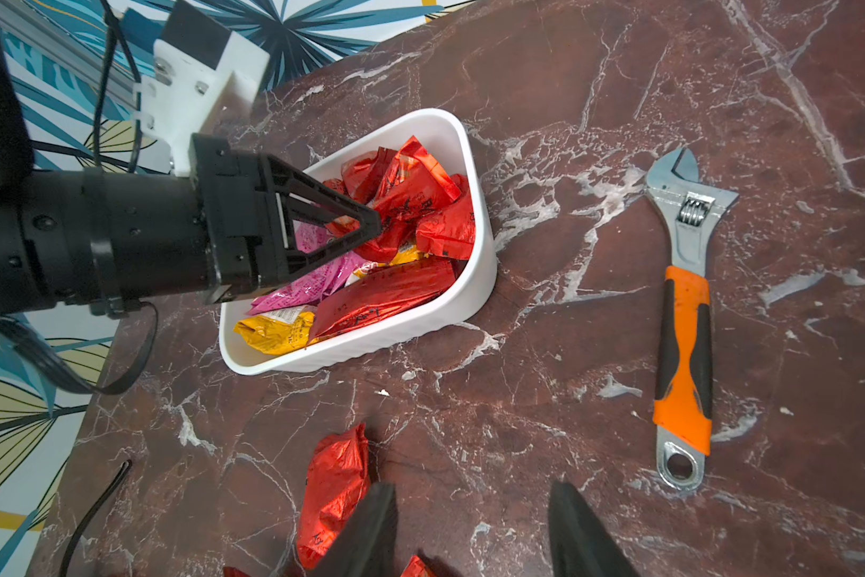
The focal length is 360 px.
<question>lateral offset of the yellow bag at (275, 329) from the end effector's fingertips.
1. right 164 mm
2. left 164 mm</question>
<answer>2</answer>
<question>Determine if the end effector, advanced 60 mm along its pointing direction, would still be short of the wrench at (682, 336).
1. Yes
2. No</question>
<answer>1</answer>
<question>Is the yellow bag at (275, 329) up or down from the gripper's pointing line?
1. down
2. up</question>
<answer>1</answer>
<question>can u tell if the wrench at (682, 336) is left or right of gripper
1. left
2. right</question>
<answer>2</answer>
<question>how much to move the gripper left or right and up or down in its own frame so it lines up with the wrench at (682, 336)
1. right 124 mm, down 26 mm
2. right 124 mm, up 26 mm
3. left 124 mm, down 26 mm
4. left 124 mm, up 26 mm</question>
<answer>1</answer>
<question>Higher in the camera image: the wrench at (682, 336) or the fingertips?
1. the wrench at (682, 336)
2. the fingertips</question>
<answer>1</answer>
